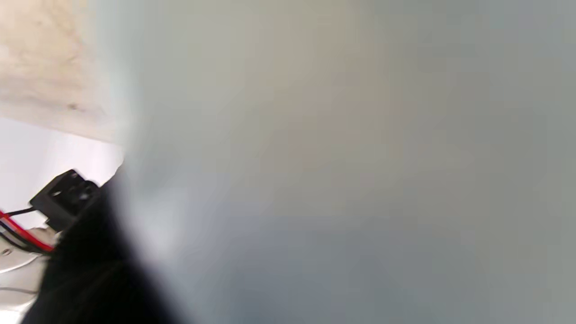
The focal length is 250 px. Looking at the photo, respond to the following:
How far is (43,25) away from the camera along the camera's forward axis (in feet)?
0.49

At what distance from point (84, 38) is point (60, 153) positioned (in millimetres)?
791

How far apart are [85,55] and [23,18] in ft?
0.13

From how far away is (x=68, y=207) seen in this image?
7.37 inches

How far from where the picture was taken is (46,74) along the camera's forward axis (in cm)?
24.1

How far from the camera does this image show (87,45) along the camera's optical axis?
0.551 feet

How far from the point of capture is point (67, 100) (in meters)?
0.33

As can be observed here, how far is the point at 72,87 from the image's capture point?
0.27m

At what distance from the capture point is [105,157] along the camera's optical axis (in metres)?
0.84

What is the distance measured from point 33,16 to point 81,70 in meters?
0.08

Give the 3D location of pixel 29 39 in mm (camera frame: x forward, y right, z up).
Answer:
(172, -181, 93)

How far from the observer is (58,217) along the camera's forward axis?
188 millimetres

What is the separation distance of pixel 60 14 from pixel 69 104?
283 mm

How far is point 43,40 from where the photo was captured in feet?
0.56

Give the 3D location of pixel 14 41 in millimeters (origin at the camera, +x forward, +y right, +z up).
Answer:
(178, -199, 96)

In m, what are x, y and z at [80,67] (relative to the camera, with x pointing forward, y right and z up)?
(0.210, -0.174, 0.088)
